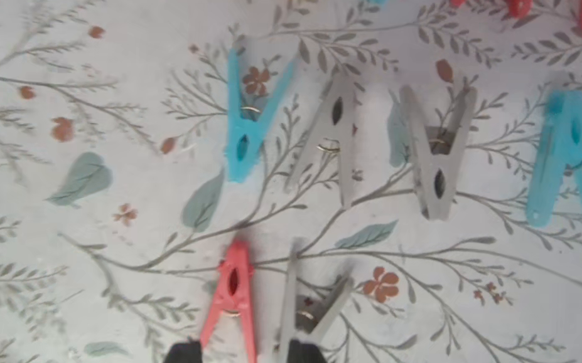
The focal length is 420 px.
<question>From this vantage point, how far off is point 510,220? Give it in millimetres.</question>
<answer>Approx. 209 millimetres.</answer>
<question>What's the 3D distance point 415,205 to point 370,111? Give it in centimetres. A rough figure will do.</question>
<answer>Approx. 5 centimetres.</answer>
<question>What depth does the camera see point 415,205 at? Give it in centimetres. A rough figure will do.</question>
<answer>Approx. 21 centimetres.</answer>
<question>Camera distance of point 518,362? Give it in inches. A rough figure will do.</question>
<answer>Approx. 9 inches.</answer>
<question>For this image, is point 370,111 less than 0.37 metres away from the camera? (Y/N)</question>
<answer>Y.</answer>
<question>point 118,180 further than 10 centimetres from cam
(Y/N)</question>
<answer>Y.</answer>
